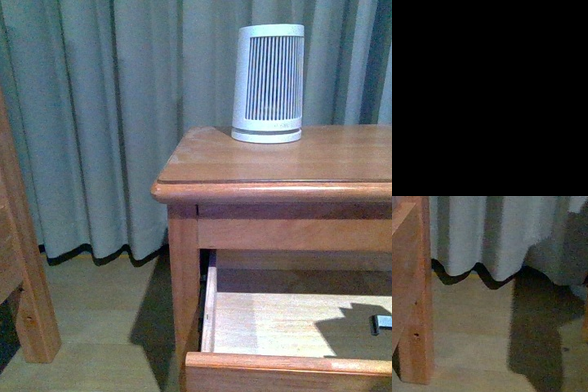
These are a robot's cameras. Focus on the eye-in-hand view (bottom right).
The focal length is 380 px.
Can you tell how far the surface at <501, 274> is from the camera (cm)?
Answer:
107.1 cm
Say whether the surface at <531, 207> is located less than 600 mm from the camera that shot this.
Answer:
nope
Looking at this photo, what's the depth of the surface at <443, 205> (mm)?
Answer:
964 mm
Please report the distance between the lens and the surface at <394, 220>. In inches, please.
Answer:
18.7 in
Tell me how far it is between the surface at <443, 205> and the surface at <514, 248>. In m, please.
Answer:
0.225 m
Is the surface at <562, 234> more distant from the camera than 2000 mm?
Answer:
nope
